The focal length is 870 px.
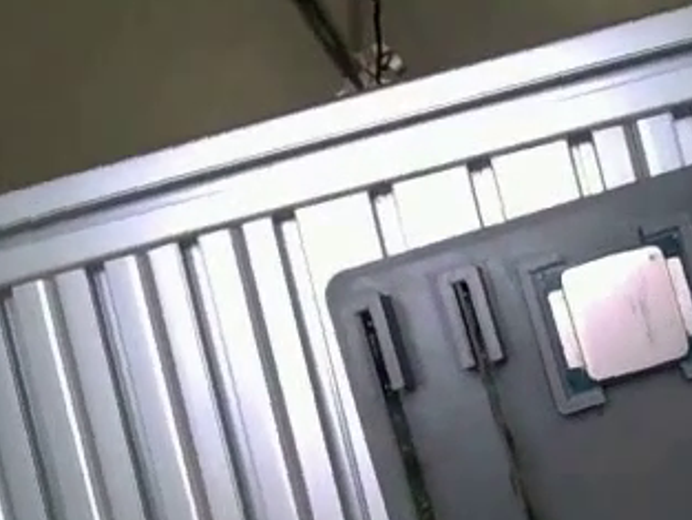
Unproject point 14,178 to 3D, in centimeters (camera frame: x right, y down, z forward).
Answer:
(-46.3, -11.0, 131.7)

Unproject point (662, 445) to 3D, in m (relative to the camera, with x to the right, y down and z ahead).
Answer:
(0.116, 0.067, 0.303)

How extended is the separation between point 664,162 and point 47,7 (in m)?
1.190

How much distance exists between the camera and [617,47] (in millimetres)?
332

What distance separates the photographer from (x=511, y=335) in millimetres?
319

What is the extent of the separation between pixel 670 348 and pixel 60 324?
0.785 ft

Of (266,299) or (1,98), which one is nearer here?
(266,299)

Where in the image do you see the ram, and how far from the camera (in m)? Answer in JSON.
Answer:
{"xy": [511, 476], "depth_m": 0.311}

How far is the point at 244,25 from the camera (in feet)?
4.202

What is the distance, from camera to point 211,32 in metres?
1.288

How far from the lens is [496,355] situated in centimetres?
29.8

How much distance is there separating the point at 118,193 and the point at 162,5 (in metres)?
1.009

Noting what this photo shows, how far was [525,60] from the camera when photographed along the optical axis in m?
0.339

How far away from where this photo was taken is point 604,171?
1.078ft

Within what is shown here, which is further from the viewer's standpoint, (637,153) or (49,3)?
(49,3)

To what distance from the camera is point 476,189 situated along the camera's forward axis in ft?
1.119

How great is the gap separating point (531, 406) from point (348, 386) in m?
0.071

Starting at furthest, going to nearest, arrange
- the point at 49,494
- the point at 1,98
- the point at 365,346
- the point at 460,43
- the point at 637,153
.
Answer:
the point at 1,98 → the point at 460,43 → the point at 49,494 → the point at 637,153 → the point at 365,346
